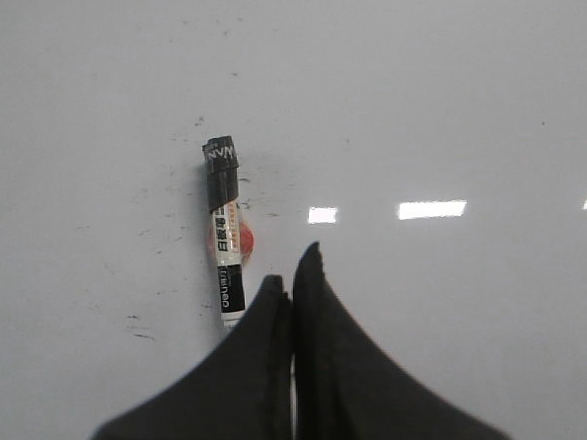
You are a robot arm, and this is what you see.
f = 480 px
The spot at (x=541, y=324) — depth in cm?

32.9 centimetres

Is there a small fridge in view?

Nope

Locate the marker with one point.

(x=225, y=245)

